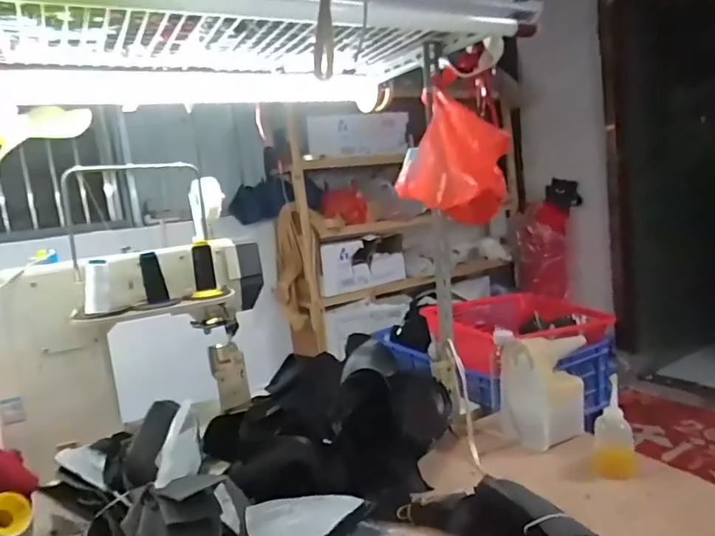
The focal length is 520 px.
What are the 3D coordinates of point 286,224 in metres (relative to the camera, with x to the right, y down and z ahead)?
(-0.318, -0.196, 2.328)

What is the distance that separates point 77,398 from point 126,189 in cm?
142.7

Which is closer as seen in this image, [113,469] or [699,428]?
[113,469]

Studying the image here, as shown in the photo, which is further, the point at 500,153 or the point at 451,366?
the point at 451,366

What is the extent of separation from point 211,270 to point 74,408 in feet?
1.18

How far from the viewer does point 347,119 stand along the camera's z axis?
2.40 meters

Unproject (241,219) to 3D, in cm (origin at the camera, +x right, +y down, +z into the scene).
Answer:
(-55.4, -23.0, 248.2)

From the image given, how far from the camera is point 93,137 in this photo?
2124 mm

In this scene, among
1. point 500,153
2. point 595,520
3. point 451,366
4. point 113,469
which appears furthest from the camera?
point 451,366

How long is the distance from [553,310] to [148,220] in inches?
66.47

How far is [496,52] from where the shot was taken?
0.89 meters

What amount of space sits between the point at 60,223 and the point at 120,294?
1.40 metres

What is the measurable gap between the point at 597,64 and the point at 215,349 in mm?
2227

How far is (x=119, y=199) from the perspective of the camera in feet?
7.24

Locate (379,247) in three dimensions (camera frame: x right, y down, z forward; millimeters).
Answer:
(104, -97, 2478)

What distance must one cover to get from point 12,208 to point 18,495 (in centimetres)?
168.2

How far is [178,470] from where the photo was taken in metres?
0.69

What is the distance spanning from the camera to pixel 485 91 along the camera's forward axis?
3.252ft

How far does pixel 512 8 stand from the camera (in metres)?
0.86

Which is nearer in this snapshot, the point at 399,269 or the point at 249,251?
the point at 249,251

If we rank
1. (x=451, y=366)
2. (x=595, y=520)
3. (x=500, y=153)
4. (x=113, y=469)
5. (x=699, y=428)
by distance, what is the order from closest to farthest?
(x=113, y=469), (x=595, y=520), (x=500, y=153), (x=451, y=366), (x=699, y=428)

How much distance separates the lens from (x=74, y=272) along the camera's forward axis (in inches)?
38.58

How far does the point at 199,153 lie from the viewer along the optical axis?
2308mm
